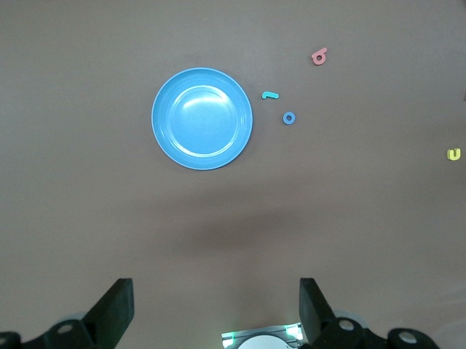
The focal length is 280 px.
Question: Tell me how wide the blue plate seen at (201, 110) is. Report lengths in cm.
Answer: 19.6 cm

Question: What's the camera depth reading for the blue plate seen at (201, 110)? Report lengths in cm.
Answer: 56.7 cm

